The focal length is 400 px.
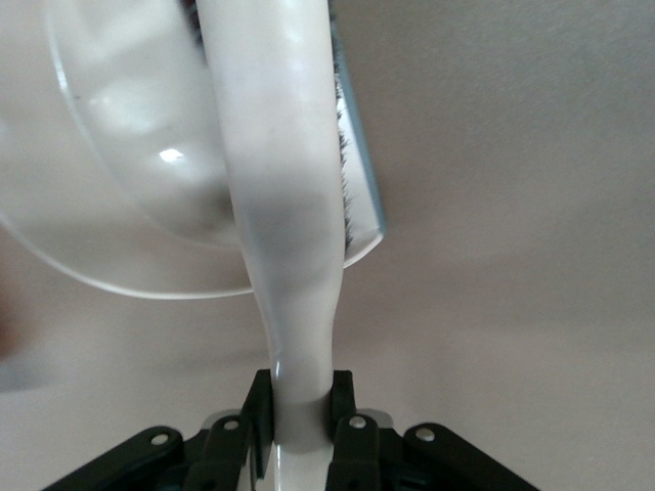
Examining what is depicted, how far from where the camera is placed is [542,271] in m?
0.201

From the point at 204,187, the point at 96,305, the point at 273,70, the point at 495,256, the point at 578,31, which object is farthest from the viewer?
the point at 96,305

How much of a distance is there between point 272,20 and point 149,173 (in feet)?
0.499

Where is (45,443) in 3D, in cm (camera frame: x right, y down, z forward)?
(-25.5, 17.6, 35.2)

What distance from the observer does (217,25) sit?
0.373 ft

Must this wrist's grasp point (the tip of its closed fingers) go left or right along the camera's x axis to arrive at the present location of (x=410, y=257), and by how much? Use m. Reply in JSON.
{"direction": "right", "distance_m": 0.055}

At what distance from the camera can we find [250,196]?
12.7 cm

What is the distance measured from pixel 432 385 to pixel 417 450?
0.471 ft

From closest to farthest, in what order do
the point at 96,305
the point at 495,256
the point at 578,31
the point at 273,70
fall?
the point at 273,70
the point at 578,31
the point at 495,256
the point at 96,305

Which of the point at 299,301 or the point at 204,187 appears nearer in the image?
the point at 299,301

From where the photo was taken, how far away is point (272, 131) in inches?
4.72

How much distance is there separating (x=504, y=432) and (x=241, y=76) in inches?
9.52

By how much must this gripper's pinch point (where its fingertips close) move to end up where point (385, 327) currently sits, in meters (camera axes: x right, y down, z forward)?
(0.043, -0.012, 0.070)

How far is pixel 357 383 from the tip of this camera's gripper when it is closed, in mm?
96

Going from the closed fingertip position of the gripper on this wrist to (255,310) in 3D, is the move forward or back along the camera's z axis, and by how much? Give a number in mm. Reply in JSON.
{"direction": "forward", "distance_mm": 87}

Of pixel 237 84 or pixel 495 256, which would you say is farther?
pixel 495 256

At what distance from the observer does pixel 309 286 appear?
13.5cm

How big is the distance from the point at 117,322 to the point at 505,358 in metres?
0.260

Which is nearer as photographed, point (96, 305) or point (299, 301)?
point (299, 301)

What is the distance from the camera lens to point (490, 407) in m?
0.234

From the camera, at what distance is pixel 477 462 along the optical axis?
96 mm

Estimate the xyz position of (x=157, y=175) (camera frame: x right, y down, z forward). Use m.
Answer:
(-0.102, -0.042, 0.232)

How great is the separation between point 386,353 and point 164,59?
0.679 ft

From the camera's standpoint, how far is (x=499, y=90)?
7.03 inches

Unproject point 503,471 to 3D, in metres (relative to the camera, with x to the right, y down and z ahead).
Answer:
(0.041, 0.053, 0.093)

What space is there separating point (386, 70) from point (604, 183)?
114 mm

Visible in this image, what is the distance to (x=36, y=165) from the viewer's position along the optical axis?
0.685 ft
